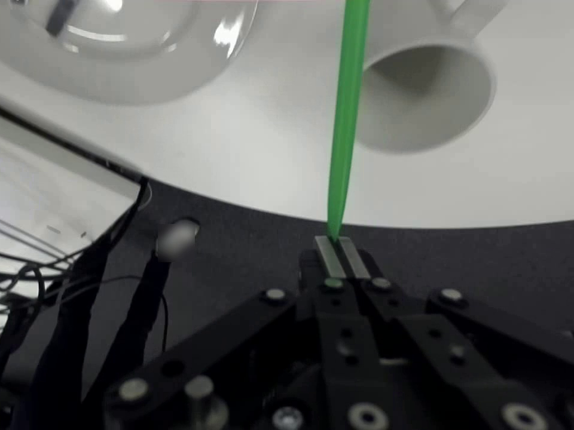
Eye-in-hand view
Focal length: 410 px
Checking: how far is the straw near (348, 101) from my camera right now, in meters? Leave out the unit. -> 0.152
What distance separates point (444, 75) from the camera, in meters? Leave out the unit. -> 0.284
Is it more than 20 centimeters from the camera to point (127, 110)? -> yes
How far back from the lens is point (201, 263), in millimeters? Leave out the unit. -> 2337
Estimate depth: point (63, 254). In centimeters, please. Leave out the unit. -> 60.0
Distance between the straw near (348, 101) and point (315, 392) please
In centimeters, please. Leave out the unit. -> 10.5
